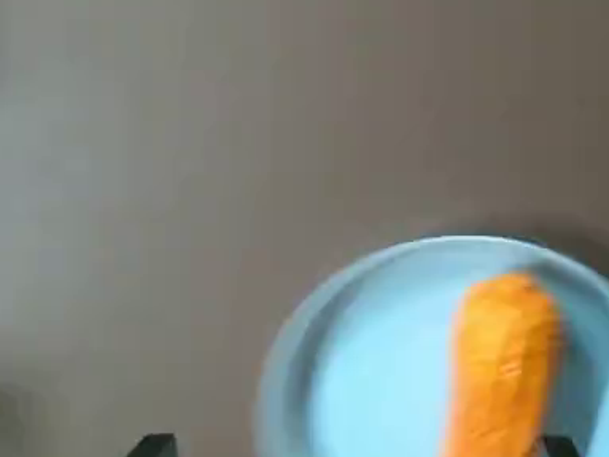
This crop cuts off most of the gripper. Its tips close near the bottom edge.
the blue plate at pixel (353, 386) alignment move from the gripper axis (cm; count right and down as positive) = [-1.2, 3.7]
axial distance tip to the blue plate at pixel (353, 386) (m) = 0.132
